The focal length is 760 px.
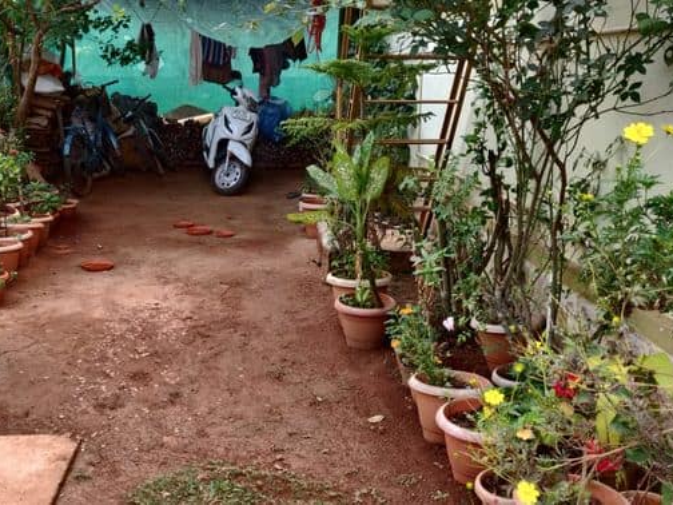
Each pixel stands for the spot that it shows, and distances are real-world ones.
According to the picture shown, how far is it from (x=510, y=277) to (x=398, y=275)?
1.93 metres

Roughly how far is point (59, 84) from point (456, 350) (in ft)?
19.9

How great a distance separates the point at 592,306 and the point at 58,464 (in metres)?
2.19

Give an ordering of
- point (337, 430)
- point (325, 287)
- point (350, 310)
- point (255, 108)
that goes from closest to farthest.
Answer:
point (337, 430) < point (350, 310) < point (325, 287) < point (255, 108)

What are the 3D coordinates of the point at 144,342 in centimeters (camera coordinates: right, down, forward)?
(-101, 47, 394)

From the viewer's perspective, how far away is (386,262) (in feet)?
14.6

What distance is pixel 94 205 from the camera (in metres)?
7.55

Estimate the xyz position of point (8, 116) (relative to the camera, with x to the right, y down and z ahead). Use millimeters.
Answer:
(-2836, -1175, 6405)

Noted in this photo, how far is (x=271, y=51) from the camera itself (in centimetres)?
965

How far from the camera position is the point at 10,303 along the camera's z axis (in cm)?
442

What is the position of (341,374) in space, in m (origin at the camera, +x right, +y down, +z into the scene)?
(0.02, 0.58, 3.64)

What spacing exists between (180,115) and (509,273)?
24.5 feet

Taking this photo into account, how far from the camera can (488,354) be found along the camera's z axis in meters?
3.19

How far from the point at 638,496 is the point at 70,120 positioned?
7333mm

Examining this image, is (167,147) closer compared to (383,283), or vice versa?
(383,283)

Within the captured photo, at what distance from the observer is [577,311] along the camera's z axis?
321 centimetres

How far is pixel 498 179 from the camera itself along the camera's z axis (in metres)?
3.30

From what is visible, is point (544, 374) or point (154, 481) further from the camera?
point (154, 481)

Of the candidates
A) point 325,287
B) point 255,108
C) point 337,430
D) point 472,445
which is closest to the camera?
point 472,445

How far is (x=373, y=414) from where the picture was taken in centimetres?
325

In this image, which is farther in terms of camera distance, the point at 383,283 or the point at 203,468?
the point at 383,283

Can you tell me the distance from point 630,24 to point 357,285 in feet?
6.11

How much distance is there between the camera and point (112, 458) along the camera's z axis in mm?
2802
